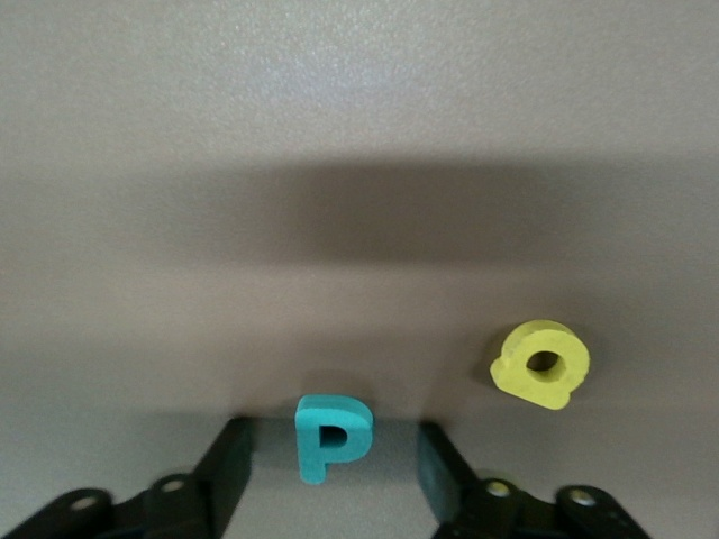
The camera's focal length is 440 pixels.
Say the depth of the spot at pixel x=364, y=224. In meters, please. 0.126 metres
Say the depth of the spot at pixel x=240, y=271. In meters, please. 0.132 metres
Say the depth of the spot at pixel x=107, y=64. In meters, please. 0.116 metres
Say the depth of the spot at pixel x=592, y=134. In meters, please. 0.114 metres
Say the depth of the spot at pixel x=656, y=465. In meters, please. 0.146 metres
Say the depth of the spot at pixel x=560, y=249. In meters, please. 0.125 metres
Now find how far the spot at pixel x=656, y=465 is from the spot at pixel x=560, y=249. In meters, please. 0.087 metres
